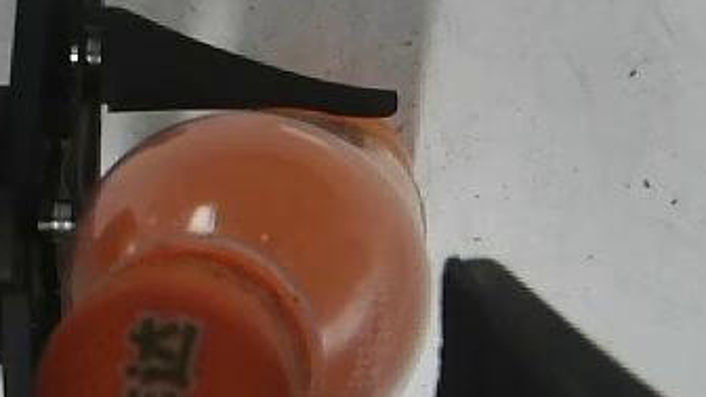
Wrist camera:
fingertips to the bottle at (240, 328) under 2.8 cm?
Yes.
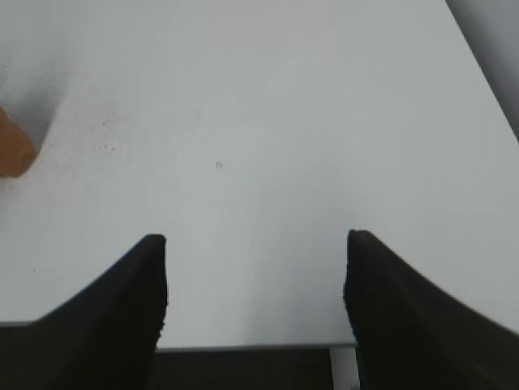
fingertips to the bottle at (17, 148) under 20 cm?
No.
